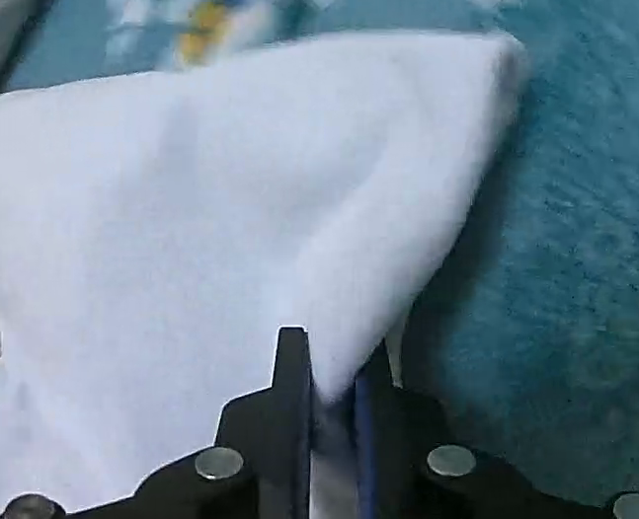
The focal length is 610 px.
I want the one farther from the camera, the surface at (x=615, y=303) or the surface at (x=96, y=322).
the surface at (x=96, y=322)
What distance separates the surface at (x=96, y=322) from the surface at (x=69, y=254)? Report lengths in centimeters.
2.4cm
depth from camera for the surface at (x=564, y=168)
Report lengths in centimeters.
11.1cm
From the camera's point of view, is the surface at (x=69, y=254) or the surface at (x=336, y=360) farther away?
the surface at (x=69, y=254)
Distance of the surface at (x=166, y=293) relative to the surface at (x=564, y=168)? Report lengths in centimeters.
10.3cm
